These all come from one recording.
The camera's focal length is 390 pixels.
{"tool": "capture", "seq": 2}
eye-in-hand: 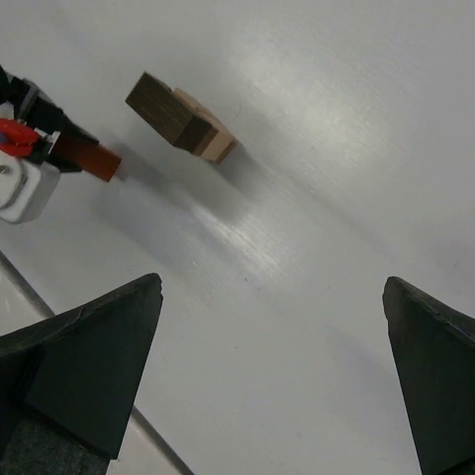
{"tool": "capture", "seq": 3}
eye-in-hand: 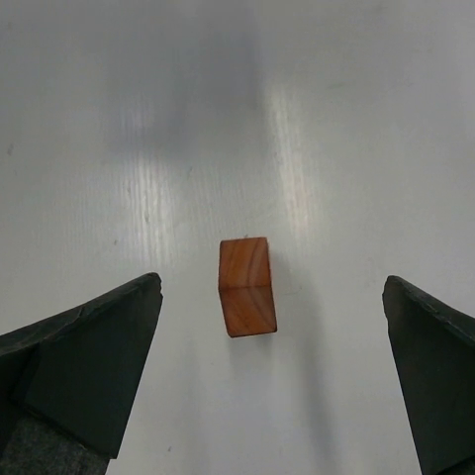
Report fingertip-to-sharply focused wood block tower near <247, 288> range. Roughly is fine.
about 3 inches

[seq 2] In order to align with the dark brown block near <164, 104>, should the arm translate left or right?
left

